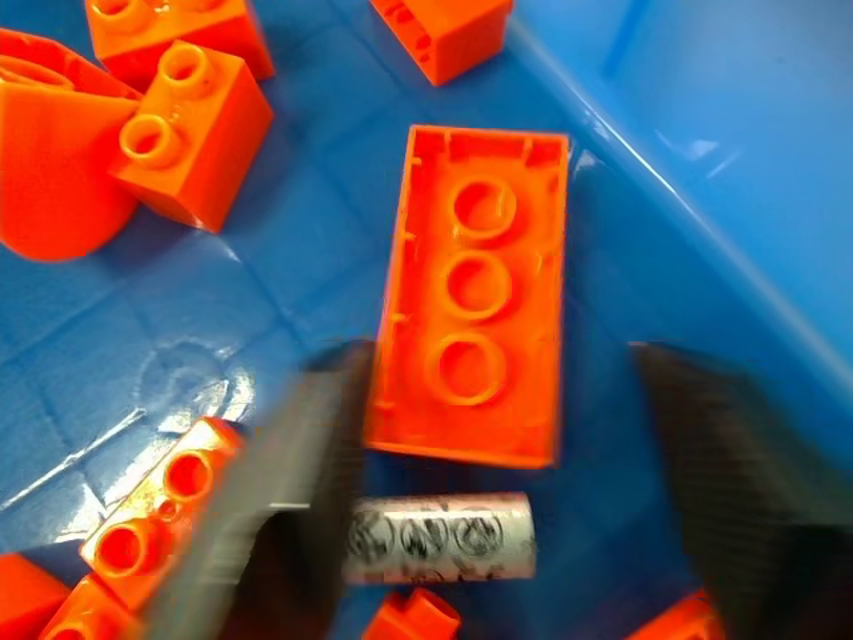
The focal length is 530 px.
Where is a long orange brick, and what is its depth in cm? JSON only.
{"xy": [475, 351], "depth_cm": 9.5}
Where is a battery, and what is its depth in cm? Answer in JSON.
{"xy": [439, 536], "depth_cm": 8.9}
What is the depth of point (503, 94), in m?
0.13
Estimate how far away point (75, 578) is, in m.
0.10
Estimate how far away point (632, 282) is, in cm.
11.0
